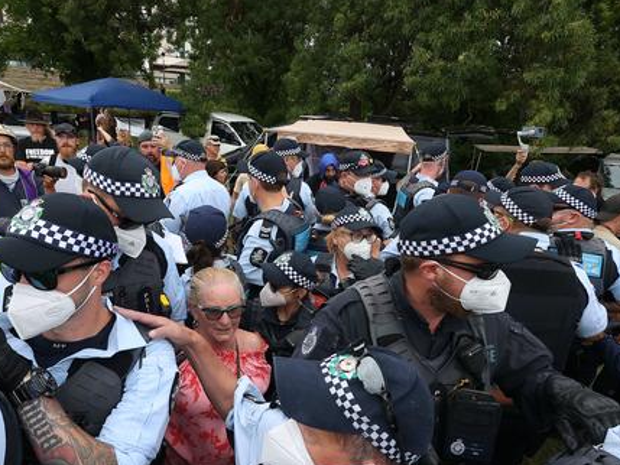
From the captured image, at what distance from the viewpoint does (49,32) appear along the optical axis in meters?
19.3

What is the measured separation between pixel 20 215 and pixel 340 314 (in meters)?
1.35

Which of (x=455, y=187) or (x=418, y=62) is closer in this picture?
(x=455, y=187)

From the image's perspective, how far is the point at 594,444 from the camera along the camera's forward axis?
1.85m

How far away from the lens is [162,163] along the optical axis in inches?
316

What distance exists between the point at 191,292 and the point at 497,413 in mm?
1488

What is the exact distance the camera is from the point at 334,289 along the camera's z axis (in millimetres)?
3595

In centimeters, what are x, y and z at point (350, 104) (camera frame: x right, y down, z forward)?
(118, -379, 1458)

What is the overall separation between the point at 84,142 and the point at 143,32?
4651 mm

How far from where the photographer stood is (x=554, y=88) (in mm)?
11420

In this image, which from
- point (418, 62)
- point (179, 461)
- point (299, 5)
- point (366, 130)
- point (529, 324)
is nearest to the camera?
point (179, 461)

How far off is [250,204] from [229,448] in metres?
3.36

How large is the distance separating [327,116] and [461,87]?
3401 millimetres

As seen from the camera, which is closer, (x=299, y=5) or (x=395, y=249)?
(x=395, y=249)

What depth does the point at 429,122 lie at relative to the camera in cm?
1504

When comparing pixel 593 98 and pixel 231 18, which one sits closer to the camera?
pixel 593 98

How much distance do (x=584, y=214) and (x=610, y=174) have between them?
28.5ft

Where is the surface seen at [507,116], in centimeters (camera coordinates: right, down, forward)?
(564, -333, 1427)

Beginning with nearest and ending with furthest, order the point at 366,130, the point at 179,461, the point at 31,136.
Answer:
the point at 179,461, the point at 31,136, the point at 366,130

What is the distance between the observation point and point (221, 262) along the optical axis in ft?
11.6

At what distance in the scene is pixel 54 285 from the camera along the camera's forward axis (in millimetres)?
1661

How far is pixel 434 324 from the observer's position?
2.22 metres

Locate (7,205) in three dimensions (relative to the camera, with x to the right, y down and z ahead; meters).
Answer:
(-2.81, -0.25, 4.44)
